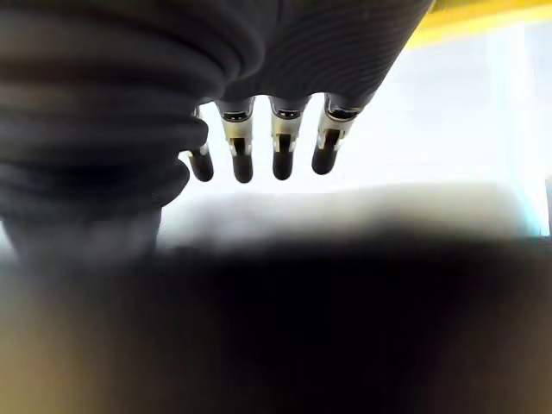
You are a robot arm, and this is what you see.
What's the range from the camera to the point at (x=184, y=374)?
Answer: 3 in
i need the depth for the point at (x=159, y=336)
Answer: 3 in
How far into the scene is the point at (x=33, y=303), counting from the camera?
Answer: 3 in
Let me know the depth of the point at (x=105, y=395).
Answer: 3 in
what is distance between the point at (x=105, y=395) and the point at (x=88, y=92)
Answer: 3 in
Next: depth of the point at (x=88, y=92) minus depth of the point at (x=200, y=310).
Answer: -1 in
